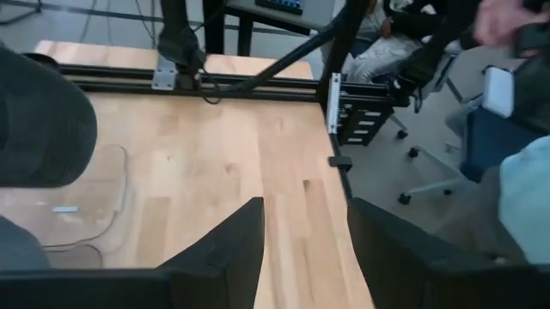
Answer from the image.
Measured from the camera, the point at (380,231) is 0.077 meters away.
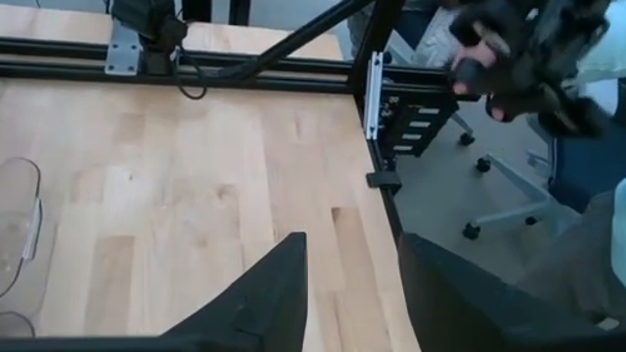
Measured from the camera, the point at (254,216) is 0.594 meters away.
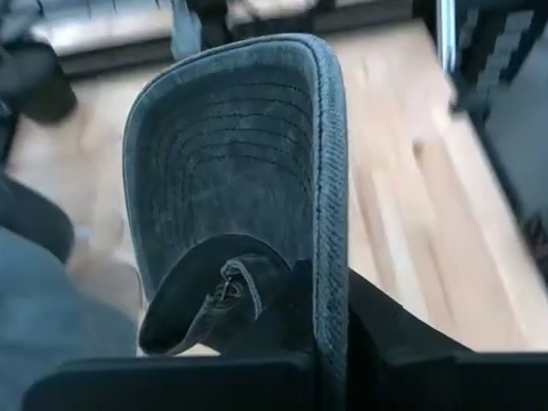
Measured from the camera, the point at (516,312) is 0.404 meters away.
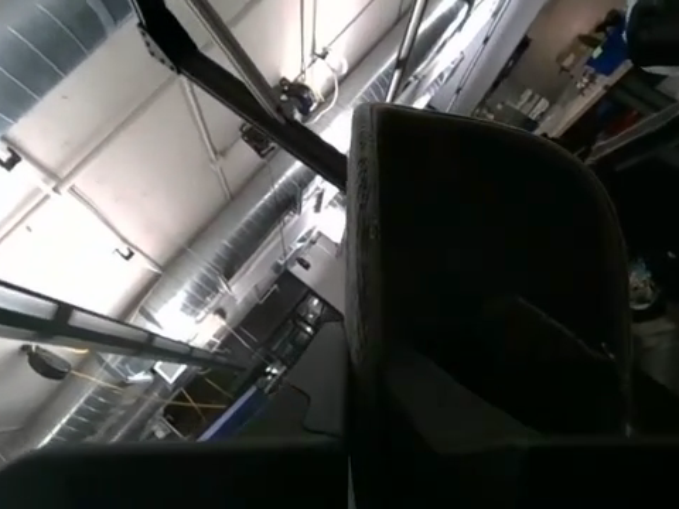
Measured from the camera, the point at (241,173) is 4.225 meters away.
